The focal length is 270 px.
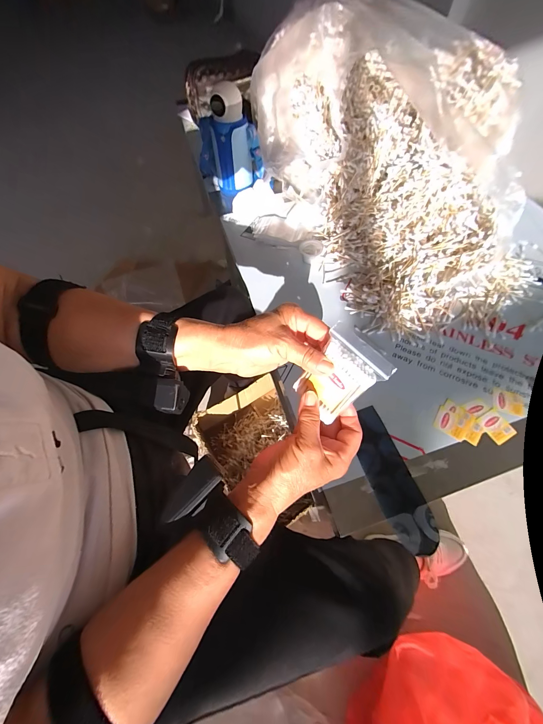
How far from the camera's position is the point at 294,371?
0.471m

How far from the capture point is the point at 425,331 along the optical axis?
492 millimetres

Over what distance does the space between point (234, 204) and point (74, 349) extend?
57.9cm

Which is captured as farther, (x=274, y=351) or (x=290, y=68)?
(x=290, y=68)

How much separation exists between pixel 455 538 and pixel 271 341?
2.584 ft

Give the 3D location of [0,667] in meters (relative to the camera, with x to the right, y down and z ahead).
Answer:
(-0.114, 0.128, 0.114)

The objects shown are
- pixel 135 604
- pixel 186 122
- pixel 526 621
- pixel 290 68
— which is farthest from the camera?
pixel 186 122

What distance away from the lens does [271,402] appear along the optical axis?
89.8cm

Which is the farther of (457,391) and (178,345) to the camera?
(457,391)

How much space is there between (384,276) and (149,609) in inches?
22.71

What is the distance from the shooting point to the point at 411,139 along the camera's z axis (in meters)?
0.643

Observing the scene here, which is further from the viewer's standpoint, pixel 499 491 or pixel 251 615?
pixel 499 491

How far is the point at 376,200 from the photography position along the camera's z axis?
2.055ft

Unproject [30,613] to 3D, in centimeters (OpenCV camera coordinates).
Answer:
(-11.2, 11.7, 12.7)

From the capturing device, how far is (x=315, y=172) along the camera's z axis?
0.657 m

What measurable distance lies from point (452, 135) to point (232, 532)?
0.877m

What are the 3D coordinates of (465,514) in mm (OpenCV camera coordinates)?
(532, 418, 748)

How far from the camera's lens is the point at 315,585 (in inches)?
12.82

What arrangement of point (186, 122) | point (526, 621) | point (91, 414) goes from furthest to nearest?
point (186, 122) → point (526, 621) → point (91, 414)

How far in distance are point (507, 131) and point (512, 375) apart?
60.7 cm

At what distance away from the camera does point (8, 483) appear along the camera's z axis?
136 millimetres

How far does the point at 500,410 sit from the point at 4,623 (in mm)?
564

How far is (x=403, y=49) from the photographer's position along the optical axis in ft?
1.650
